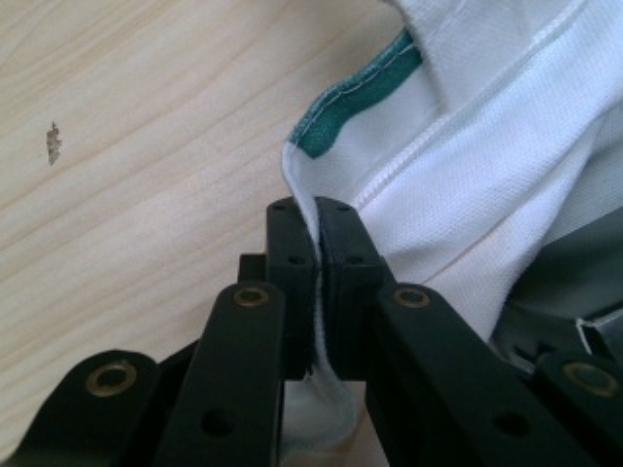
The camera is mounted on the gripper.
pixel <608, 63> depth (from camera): 4 in
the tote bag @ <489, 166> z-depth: 4 in
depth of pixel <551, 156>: 4 in
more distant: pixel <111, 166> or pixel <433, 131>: pixel <111, 166>
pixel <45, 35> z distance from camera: 6 in
